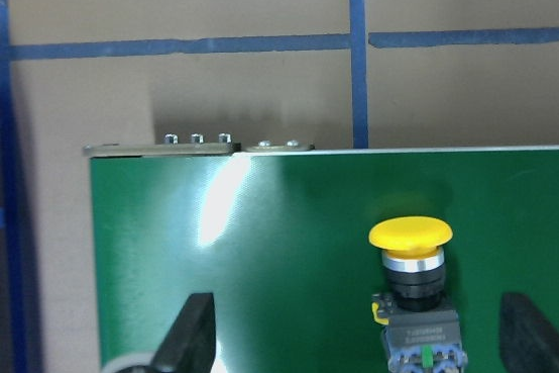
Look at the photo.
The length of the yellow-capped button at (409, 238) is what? ~4.1 cm.
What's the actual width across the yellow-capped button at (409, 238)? ~2.1 cm.
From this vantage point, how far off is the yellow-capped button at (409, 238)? ~23.4 cm.
